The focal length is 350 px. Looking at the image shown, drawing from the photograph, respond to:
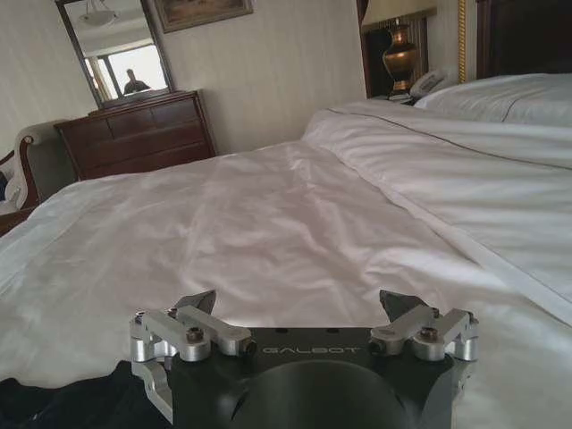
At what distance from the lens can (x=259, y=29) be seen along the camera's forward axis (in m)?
3.112

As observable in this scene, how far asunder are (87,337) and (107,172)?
2.723 m

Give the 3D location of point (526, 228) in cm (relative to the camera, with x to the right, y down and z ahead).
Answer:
(31.8, 1.3, 45.1)

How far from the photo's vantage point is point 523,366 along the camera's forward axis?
332 millimetres

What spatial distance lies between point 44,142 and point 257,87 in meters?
1.842

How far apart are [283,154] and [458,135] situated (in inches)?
28.85

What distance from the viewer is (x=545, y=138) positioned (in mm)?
629

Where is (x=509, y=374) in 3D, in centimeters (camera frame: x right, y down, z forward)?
(21.6, 14.8, 32.9)

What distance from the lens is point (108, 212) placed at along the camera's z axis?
106.7 centimetres

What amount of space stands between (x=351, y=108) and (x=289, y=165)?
439 millimetres

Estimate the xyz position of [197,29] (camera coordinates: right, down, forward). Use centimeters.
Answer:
(-74.0, -165.1, 304.7)

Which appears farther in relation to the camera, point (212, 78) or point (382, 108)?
point (212, 78)

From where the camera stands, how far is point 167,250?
0.742m

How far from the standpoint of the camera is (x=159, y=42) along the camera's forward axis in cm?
301.8

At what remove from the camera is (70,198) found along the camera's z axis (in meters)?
1.325

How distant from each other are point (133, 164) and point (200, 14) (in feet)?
4.639

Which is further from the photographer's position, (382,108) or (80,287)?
(382,108)

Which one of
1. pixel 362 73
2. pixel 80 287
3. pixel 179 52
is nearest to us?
pixel 80 287

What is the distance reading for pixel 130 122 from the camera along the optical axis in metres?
2.816

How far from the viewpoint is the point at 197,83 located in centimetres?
320.5

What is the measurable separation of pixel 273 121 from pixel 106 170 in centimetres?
156.6

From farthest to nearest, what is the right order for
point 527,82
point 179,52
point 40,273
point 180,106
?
point 179,52, point 180,106, point 527,82, point 40,273

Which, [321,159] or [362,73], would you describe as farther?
[362,73]
